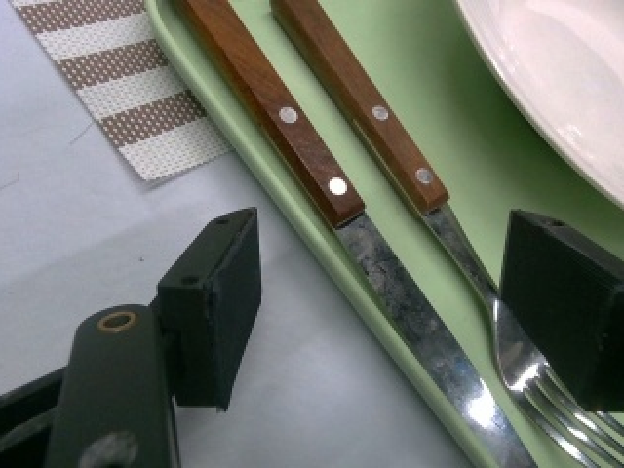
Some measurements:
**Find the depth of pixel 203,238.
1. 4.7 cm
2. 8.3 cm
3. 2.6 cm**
2.

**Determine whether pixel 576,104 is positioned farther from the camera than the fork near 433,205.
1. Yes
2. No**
1.

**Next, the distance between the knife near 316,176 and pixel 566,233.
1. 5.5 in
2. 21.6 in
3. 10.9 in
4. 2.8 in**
4.

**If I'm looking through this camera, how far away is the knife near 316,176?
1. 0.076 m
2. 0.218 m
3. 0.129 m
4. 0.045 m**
3.

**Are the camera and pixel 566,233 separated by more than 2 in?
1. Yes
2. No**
1.

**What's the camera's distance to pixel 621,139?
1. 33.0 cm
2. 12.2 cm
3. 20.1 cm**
3.

